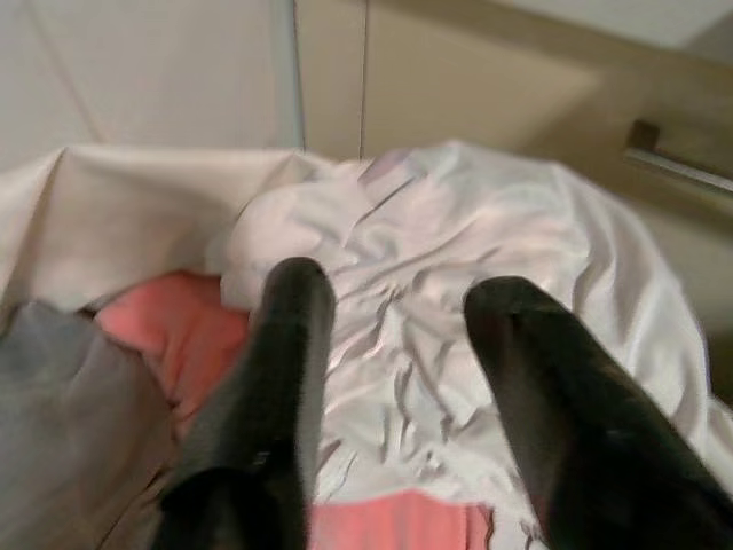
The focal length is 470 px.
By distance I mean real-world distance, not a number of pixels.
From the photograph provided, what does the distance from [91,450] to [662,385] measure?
0.897 ft

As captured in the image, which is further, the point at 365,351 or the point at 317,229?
the point at 365,351

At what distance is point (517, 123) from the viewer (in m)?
0.286

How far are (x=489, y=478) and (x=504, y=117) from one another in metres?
0.217

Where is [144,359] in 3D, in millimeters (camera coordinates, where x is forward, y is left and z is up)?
(266, 127, -51)

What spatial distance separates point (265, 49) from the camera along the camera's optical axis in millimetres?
340

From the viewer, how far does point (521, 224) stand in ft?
0.764

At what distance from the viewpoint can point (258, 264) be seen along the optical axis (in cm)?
23.0

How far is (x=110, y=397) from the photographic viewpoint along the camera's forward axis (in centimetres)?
25.1

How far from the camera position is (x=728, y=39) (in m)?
0.201

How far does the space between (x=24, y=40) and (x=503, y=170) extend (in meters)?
0.230

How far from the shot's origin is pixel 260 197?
22.0 cm

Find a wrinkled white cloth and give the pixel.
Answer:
(458, 332)

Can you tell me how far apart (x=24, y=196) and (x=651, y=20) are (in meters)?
0.287

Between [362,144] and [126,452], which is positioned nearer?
[126,452]

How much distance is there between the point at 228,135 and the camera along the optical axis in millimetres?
347

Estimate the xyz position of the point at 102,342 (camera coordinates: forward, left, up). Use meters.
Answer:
(0.256, 0.146, -0.040)
